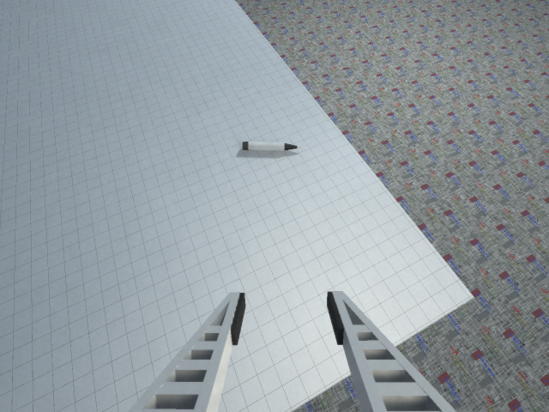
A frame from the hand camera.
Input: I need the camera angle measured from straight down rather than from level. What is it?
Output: About 25 deg.
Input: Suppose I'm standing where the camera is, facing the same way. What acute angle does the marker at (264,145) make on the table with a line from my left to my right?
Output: About 3 deg.
